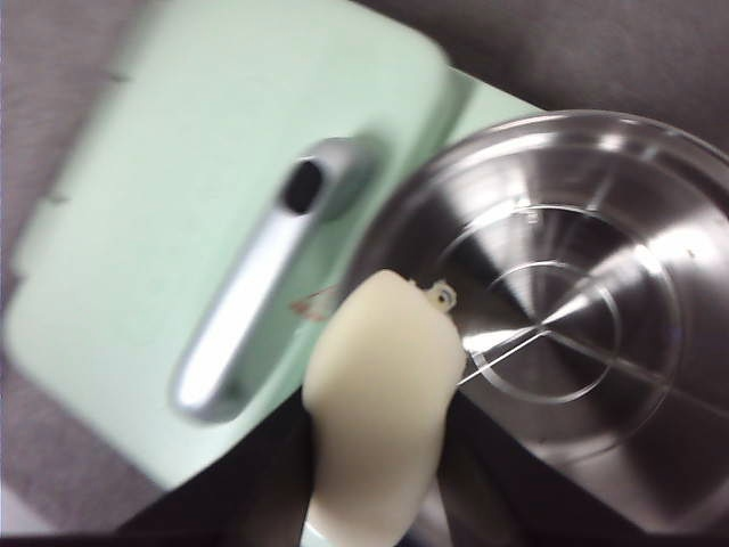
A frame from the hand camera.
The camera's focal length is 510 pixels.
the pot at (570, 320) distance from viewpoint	21.4 centimetres
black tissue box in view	No
